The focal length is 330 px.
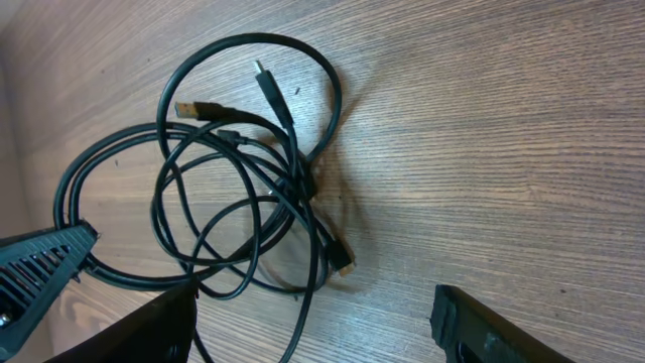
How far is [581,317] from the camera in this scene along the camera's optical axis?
0.18 meters

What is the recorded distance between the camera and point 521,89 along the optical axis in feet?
0.60

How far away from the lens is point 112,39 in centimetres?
44.1

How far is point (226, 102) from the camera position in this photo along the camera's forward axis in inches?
12.77

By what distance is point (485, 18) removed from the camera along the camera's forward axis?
0.19 m

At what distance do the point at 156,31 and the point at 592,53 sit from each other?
0.41 m

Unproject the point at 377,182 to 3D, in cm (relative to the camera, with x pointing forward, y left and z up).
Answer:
(24.1, -4.3, -0.1)

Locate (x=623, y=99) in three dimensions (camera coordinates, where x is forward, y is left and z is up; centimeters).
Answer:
(15.9, -14.9, 4.0)

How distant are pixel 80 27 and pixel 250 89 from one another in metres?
0.39

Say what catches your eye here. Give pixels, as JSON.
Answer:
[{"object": "cables", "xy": [243, 171]}]

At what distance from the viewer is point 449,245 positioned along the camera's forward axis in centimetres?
21.6

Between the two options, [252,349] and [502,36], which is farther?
[252,349]

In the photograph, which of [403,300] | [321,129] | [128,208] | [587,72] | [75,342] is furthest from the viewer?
[75,342]

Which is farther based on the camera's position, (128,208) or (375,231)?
(128,208)

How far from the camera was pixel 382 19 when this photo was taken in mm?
223

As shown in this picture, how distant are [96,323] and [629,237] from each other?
0.78 meters

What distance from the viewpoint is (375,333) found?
0.26 metres

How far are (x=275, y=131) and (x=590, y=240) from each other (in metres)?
0.21
